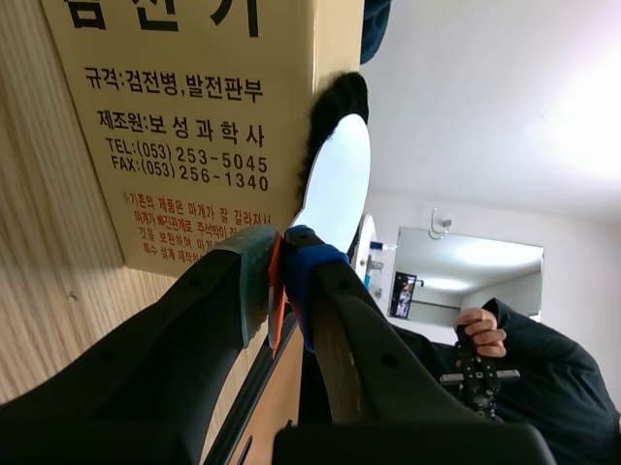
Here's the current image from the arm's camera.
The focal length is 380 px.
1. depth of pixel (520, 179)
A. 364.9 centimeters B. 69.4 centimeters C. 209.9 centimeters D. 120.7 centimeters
C.
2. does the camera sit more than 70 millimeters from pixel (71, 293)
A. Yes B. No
A.
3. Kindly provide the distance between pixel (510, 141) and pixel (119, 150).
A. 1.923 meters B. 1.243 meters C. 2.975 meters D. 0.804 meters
A.
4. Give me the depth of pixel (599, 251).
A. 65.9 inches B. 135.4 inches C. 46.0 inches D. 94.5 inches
D.
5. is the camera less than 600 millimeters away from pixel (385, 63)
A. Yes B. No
B.
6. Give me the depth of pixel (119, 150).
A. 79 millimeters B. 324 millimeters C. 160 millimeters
C.
